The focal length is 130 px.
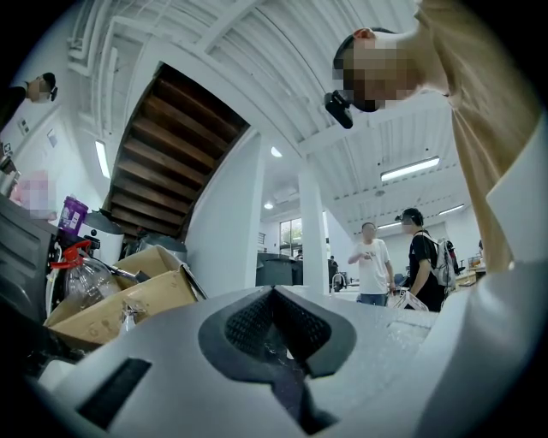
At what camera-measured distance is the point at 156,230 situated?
1734 millimetres

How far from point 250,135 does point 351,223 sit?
14.948 ft

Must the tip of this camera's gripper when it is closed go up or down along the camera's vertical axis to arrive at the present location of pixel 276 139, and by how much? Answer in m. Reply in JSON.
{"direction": "up", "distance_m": 1.090}

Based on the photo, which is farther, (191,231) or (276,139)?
(191,231)

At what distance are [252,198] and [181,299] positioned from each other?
0.87 m

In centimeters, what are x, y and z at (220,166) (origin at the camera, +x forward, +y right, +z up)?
(179.8, -81.4, 81.6)

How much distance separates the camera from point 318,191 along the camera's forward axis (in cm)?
188.8

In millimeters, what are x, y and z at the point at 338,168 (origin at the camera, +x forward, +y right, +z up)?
(2235, 1232, 981)

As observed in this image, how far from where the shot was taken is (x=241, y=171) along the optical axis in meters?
1.39

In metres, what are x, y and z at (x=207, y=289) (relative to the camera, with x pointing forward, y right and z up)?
(1.101, -0.653, -0.685)

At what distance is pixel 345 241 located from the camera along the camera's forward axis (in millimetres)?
5301

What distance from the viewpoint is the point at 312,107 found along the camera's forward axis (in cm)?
127.4

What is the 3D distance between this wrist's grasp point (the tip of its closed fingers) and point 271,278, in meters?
1.08

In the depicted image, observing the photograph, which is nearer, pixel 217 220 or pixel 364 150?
pixel 217 220

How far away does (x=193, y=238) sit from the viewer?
179.4cm

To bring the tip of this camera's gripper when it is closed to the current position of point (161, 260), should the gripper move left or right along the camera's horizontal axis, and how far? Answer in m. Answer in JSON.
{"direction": "left", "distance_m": 0.749}

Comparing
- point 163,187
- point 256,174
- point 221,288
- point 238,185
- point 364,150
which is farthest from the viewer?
point 364,150

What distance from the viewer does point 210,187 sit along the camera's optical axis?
6.518 ft

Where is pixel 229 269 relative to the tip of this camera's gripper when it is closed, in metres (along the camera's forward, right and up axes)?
(0.844, -0.357, -0.334)

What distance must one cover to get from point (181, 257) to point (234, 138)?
1.60 metres

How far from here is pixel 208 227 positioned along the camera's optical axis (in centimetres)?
151.2

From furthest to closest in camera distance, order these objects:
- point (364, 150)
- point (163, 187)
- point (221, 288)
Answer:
1. point (364, 150)
2. point (163, 187)
3. point (221, 288)

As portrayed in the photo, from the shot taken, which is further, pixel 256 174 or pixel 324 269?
pixel 324 269

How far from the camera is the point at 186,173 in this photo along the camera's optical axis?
59.33 inches

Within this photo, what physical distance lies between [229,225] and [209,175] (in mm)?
1003

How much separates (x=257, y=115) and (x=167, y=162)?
1267 mm

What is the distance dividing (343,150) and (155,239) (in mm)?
2839
